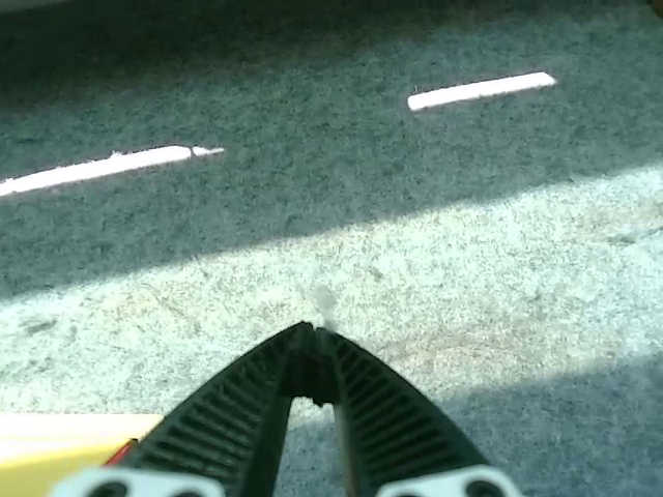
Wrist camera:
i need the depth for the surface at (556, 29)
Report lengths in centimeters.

30.0 cm

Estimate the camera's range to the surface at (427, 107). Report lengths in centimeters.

27.5 cm

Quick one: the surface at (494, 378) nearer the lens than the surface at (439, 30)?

yes

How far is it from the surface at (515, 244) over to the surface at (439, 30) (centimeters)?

15.9 cm

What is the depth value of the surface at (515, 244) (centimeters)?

23.1 cm

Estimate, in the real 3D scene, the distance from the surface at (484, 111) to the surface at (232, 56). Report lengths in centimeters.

16.3 cm

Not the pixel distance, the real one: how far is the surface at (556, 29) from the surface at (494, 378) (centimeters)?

23.0 cm

